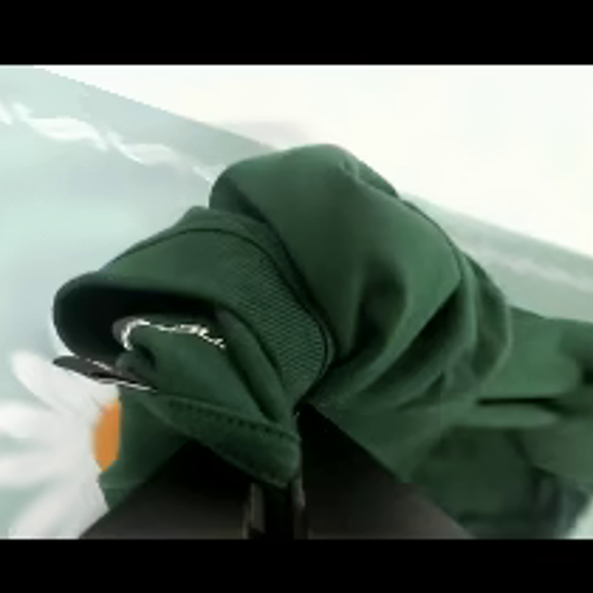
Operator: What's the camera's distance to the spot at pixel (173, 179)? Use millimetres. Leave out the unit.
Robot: 276
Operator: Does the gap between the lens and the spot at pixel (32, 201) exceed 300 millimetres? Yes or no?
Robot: No
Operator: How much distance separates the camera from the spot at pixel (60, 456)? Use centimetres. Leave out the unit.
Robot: 26.2
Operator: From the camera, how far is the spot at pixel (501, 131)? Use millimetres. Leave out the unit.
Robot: 389
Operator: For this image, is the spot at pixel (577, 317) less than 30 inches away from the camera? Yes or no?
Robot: Yes
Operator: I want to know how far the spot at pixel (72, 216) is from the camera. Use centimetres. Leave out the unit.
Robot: 25.3
